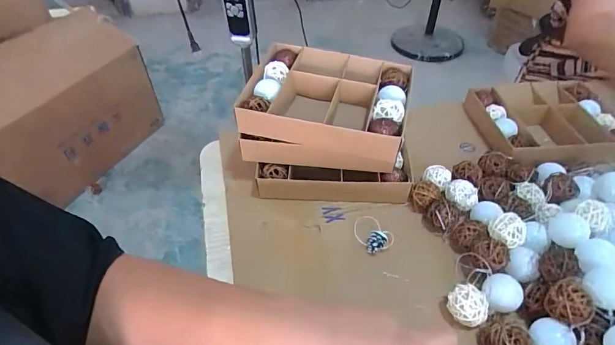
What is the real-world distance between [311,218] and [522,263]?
0.248 meters

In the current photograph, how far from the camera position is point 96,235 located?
1.259 ft

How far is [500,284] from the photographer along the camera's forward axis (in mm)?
398

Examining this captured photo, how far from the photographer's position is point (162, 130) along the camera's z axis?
1737 mm

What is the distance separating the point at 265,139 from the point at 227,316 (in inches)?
9.07

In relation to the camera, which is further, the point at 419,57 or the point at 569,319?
the point at 419,57

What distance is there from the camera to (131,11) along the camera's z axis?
8.307 feet

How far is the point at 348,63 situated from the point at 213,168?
25.4 centimetres

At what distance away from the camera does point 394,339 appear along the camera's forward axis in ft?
0.978

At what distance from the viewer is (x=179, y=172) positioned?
5.204 feet

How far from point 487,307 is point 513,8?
2.077 meters

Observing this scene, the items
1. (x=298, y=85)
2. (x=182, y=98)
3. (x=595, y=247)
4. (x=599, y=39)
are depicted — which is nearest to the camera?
(x=595, y=247)

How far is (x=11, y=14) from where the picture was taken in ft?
4.484

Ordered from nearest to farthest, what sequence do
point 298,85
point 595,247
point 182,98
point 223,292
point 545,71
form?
point 223,292, point 595,247, point 298,85, point 545,71, point 182,98

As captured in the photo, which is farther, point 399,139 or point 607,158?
point 607,158

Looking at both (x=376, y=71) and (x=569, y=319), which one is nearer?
(x=569, y=319)

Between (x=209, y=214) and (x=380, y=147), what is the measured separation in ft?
0.806

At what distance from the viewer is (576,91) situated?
0.629 meters

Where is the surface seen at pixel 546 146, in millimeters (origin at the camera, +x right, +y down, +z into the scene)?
(341, -37, 540)

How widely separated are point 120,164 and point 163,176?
19.6cm

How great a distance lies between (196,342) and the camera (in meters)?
0.318

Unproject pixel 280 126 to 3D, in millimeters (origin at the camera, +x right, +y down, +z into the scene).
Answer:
(-32, -56, 462)

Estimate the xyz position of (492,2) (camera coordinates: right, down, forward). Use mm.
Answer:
(1001, -925, 2056)
